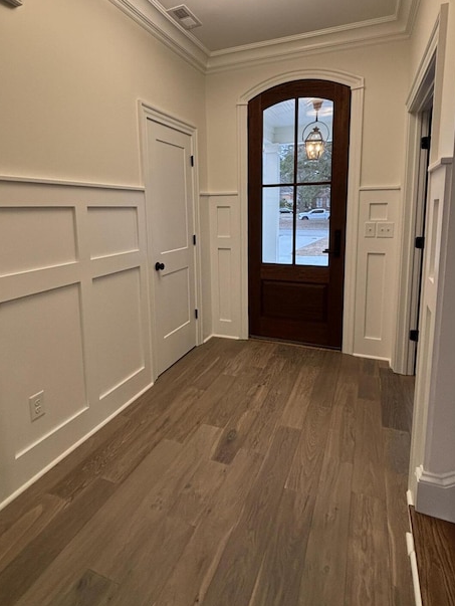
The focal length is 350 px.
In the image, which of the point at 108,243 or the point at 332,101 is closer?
the point at 108,243

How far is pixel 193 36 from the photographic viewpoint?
2.57 m

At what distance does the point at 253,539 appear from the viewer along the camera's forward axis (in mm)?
1572

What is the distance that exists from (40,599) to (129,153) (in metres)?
2.19

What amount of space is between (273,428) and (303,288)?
1.44 metres

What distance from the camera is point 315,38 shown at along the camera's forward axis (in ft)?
8.55

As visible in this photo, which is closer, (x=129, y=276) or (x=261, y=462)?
(x=261, y=462)

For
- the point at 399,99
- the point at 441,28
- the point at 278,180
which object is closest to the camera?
the point at 441,28

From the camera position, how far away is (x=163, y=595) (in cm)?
137

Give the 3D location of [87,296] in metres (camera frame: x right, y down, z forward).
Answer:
(-0.82, -0.05, 2.05)

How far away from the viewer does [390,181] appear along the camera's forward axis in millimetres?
2752

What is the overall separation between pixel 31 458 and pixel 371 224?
2805mm

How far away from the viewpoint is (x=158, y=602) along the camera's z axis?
1345 millimetres

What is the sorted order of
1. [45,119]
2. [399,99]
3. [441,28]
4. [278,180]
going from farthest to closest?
[278,180] > [399,99] > [45,119] > [441,28]

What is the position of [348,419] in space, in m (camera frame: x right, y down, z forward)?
(0.75, 0.70, 2.33)

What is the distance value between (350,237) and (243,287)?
3.63 feet

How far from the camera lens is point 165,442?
2.14 meters

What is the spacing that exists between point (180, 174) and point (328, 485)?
2401 mm

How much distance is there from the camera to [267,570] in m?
1.45

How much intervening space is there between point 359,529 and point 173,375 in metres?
1.67

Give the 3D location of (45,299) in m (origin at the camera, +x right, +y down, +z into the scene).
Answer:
(-0.94, -0.03, 1.79)

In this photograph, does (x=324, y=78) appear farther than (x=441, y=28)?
Yes

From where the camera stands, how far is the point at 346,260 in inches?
119
